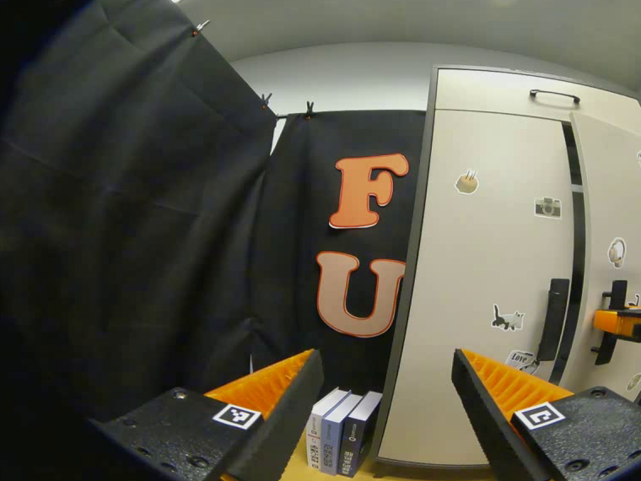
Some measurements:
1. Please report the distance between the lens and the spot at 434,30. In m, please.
1.413
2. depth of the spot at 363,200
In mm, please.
904
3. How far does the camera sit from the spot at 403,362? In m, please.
0.365
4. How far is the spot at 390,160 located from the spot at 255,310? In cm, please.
79.2
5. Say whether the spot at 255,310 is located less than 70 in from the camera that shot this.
yes
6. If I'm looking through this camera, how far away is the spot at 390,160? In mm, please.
892
